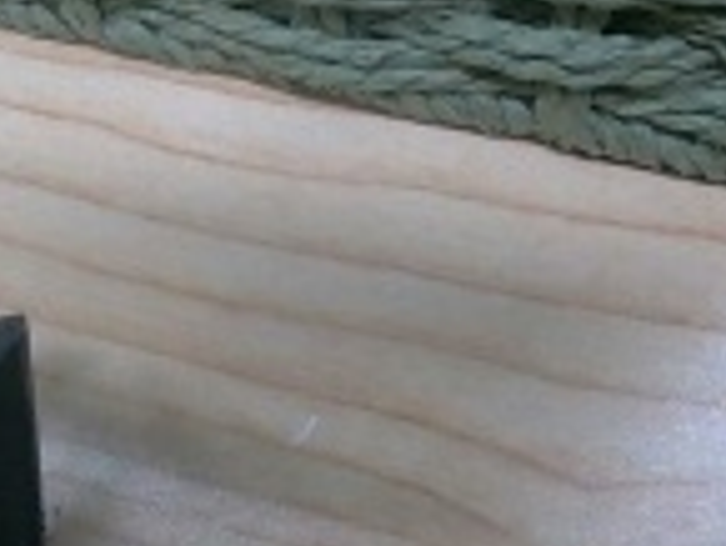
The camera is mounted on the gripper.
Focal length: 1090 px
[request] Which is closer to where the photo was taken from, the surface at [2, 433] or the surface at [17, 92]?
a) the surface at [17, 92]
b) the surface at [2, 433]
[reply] b
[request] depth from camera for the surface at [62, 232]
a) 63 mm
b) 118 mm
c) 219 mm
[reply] b
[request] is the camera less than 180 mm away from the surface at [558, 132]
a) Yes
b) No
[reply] a
